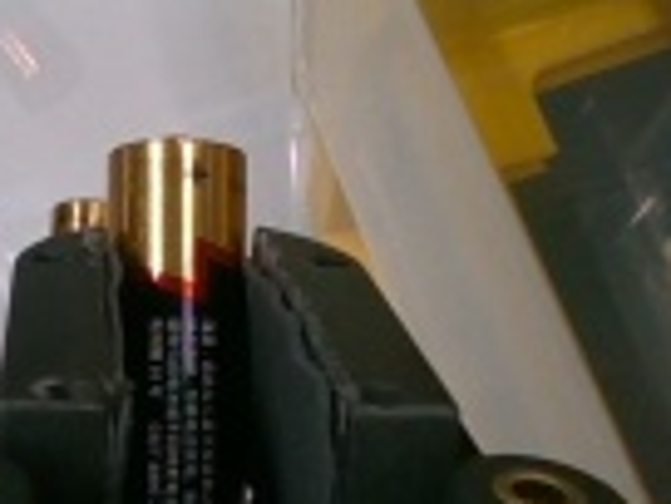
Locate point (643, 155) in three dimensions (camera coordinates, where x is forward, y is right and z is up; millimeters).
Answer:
(206, 52, 17)

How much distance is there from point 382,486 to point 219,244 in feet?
0.125

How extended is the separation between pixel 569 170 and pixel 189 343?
119mm

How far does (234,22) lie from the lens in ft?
0.585

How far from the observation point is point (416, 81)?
131mm

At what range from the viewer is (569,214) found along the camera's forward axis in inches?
7.97

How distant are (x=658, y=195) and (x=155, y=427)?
5.12 inches

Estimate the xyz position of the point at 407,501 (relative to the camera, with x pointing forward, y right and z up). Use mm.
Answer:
(77, 4, -17)

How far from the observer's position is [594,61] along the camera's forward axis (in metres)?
0.210

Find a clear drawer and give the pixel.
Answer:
[17,61]

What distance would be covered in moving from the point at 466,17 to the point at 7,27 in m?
0.086

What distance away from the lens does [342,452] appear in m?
0.075

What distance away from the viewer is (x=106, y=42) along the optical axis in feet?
0.554

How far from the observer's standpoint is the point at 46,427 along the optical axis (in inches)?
2.83

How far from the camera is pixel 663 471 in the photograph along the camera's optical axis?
0.189 metres
